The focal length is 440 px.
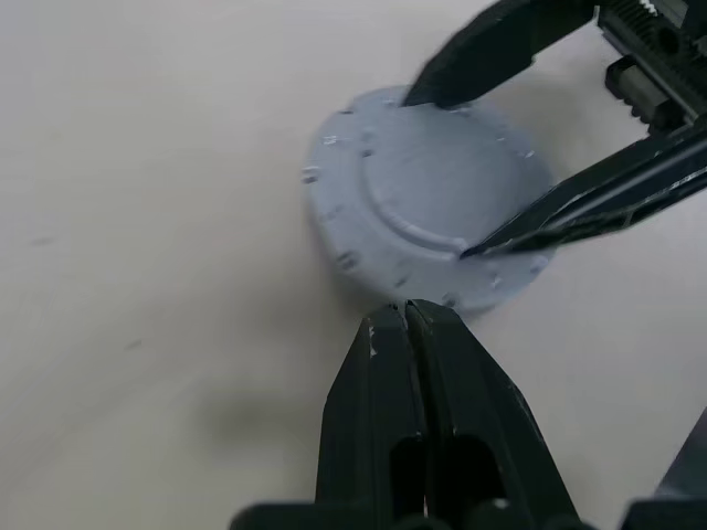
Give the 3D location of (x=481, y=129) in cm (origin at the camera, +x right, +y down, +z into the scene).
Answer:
(4.5, -4.9, 15.3)

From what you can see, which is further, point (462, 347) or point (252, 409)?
point (252, 409)

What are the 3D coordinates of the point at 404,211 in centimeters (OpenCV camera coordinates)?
(1.5, -1.7, 13.2)

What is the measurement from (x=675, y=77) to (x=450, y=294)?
8.9cm

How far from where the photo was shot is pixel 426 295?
4.96 inches

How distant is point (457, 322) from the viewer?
3.19 inches

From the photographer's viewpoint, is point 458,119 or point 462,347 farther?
point 458,119

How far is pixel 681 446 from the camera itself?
0.498ft

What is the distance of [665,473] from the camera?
14.7cm

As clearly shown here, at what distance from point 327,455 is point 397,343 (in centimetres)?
2.2

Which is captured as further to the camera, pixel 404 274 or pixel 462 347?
pixel 404 274

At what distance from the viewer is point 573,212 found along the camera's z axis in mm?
114

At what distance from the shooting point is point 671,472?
143mm

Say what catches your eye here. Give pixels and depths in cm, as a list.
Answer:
- motor housing (387, 154): 14.1 cm

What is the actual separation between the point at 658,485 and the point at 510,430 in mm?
123

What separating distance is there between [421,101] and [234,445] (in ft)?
0.419

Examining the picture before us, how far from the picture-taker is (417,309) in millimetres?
90

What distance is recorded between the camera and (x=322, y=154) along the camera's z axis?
140 mm
